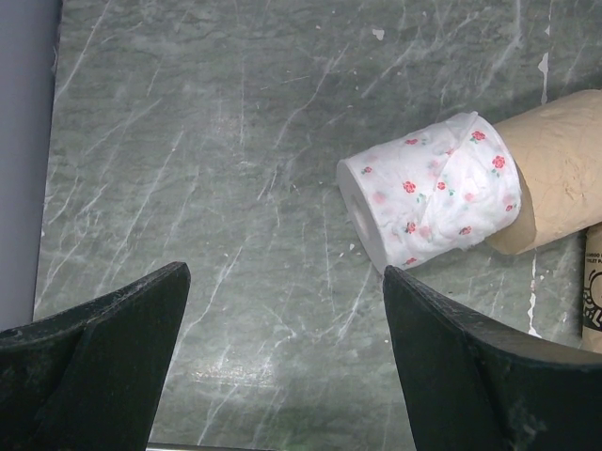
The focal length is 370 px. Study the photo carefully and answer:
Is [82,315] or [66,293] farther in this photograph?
[66,293]

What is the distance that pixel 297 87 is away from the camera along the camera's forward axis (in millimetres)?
375

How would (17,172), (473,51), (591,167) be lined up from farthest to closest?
(473,51)
(17,172)
(591,167)

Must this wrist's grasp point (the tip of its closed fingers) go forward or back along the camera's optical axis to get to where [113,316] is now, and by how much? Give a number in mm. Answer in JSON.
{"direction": "back", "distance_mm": 60}

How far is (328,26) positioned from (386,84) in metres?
0.084

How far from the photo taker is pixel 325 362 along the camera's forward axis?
0.370 m

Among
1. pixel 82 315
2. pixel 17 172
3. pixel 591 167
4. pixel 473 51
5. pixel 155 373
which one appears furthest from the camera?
pixel 473 51

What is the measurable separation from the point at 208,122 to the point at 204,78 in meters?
0.046

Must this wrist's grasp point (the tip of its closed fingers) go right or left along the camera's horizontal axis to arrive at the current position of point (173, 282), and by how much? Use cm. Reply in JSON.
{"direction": "left", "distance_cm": 4.7}

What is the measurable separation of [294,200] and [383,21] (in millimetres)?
209

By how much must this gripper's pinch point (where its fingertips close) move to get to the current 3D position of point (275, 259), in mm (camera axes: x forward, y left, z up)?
(221, 26, -13)

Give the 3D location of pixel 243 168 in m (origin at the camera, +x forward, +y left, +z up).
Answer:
(0.371, 0.057, 0.060)

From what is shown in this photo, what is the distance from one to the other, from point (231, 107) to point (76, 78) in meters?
0.159

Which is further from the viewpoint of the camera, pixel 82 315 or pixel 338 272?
pixel 338 272

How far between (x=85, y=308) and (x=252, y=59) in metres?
0.340

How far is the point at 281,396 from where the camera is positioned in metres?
0.368

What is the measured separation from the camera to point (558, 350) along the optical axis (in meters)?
0.068

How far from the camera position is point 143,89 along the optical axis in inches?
14.55

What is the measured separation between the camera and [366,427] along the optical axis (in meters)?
0.370

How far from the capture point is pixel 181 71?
371mm

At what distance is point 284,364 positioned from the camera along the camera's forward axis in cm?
36.9

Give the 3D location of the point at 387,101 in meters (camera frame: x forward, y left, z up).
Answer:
(0.377, -0.089, 0.131)

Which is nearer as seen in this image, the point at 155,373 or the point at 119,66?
the point at 155,373

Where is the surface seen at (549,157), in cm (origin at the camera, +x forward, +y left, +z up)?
(27.9, -19.1, 5.4)

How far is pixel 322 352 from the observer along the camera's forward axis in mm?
370

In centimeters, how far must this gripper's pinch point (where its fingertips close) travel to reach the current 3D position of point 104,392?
8.1

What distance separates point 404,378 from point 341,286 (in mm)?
252
